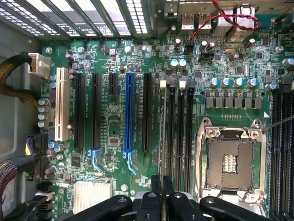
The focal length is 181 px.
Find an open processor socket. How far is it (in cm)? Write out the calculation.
Location: (229, 163)
Edges: (195, 161), (265, 163)
Size in pixels = sqrt((265 - 195)^2 + (163 - 161)^2) = 70 px
Physical size ≈ 7.8 cm
Depth = focal length * physical size / size in pixels = 181 * 7.8 / 70 = 20.2 cm
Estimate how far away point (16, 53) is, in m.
0.199
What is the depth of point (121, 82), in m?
0.218
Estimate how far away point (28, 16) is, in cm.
17.0
